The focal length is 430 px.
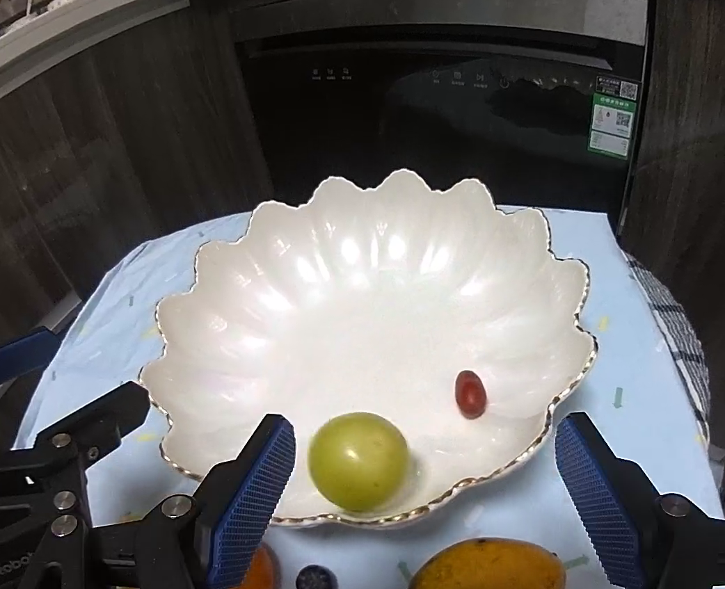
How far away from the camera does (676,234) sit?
375 mm

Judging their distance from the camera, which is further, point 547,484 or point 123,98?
point 123,98

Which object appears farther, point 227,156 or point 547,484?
point 227,156

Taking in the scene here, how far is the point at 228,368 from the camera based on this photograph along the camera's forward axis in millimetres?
301

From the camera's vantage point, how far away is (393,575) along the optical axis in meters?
0.19

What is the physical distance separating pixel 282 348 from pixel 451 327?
0.13 metres

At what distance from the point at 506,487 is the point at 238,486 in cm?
18.6

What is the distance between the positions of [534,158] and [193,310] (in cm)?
38.2

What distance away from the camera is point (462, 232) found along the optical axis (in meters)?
0.33

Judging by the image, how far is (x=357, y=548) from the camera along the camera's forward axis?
0.687 feet

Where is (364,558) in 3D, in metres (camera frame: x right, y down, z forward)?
(-0.003, 0.144, 0.205)

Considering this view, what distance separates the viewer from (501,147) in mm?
456

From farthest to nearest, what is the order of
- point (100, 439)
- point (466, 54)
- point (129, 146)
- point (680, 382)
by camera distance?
point (129, 146), point (466, 54), point (680, 382), point (100, 439)

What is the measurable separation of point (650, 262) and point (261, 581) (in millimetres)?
494

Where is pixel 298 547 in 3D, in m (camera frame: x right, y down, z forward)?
(-0.041, 0.145, 0.215)

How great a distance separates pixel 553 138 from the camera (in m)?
0.41

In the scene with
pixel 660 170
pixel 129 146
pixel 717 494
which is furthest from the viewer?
pixel 129 146

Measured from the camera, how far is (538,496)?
8.13 inches

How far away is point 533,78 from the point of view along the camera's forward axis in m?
0.38

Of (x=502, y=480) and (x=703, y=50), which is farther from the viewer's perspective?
(x=703, y=50)

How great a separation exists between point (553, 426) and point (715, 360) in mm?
403

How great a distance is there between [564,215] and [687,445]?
0.813 feet

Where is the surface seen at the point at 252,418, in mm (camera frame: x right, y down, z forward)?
(-76, 82, 275)
